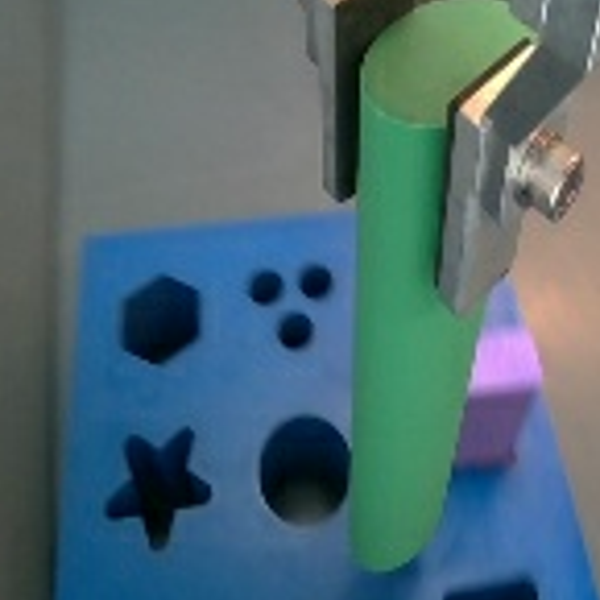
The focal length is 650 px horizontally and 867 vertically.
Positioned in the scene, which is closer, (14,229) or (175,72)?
(14,229)

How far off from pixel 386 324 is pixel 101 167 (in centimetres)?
34.5

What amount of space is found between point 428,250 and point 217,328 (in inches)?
8.23

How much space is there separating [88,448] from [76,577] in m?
0.04

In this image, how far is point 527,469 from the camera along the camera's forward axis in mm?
297

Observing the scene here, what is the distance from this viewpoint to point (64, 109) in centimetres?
48.6

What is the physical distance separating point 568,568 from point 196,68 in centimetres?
37.9

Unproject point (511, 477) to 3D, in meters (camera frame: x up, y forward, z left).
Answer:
(-0.063, 0.295, -0.100)

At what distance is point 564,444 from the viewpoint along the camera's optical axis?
0.36 meters

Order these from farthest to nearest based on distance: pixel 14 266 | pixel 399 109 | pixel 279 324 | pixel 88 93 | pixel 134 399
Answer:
pixel 88 93
pixel 14 266
pixel 279 324
pixel 134 399
pixel 399 109

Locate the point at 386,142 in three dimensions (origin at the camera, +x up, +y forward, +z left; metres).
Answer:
(0.023, 0.126, -0.017)

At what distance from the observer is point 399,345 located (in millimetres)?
162

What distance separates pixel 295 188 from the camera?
451 millimetres

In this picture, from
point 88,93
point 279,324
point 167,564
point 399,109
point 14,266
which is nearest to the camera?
point 399,109

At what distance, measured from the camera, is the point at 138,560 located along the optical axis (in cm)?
28.0

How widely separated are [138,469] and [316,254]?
0.408ft

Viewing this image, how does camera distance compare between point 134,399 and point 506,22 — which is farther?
point 134,399

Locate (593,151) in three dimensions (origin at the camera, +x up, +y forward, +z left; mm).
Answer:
(85, 471, -221)

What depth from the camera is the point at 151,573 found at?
277 millimetres

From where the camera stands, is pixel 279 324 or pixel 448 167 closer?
pixel 448 167

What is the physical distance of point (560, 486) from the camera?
292 millimetres

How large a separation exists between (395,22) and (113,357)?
0.750 ft

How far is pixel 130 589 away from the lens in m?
0.28
